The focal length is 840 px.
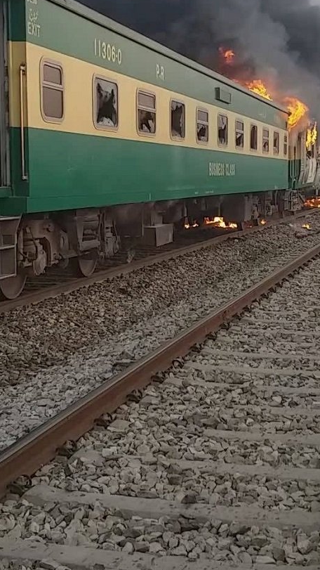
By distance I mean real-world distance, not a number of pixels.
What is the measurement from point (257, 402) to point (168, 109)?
8.03 m

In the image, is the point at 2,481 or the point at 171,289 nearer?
the point at 2,481

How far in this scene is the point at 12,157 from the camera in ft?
28.0

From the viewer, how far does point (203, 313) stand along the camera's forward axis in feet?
29.5

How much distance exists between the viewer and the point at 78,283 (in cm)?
1069

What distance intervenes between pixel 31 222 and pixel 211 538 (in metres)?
6.11

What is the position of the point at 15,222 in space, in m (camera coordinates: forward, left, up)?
(8.78, 1.51, 0.66)

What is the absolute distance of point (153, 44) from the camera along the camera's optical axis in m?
12.1

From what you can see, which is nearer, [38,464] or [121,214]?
[38,464]

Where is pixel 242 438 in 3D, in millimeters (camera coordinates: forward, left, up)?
(5038, -491, -908)

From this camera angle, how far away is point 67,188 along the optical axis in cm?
956

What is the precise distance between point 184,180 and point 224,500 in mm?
10240

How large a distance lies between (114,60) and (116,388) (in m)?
6.17

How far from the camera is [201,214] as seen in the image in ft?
57.0

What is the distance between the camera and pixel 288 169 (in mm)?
25071

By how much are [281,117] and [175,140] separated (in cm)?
1155

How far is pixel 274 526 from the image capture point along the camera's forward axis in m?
3.89

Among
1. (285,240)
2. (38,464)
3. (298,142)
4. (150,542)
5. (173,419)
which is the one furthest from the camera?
(298,142)

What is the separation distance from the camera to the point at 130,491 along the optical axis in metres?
4.27

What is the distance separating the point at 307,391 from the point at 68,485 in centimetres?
230

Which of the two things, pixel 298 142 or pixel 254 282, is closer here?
pixel 254 282

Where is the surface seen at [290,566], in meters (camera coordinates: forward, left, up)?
(3.50, -0.53, -1.15)

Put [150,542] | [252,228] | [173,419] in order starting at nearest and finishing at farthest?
[150,542]
[173,419]
[252,228]
